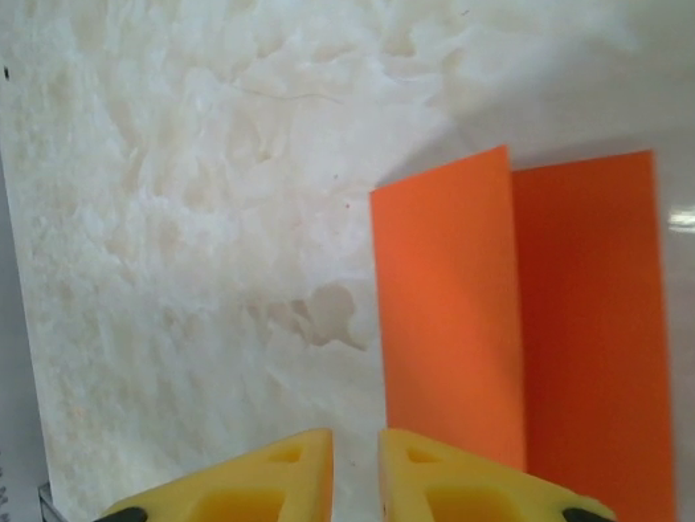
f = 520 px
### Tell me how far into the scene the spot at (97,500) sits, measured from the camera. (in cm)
47.8

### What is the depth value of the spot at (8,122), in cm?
50.9

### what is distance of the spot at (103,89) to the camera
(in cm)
34.2

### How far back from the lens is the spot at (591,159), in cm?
13.5

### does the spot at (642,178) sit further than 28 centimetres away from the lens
No.

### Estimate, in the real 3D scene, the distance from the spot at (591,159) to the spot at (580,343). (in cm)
4.9

